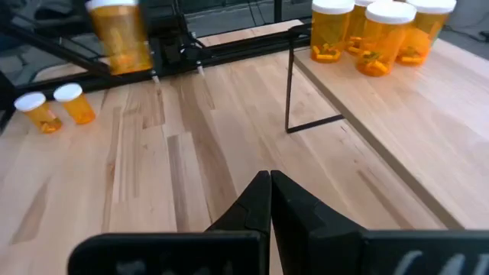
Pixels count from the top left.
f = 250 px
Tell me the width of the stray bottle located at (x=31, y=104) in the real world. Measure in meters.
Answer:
0.042 m.
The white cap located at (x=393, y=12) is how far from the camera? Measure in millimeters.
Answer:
236 mm.
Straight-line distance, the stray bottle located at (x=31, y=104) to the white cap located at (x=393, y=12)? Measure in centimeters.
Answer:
56.0 cm.
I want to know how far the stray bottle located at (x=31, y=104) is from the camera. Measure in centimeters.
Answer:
43.2 cm.
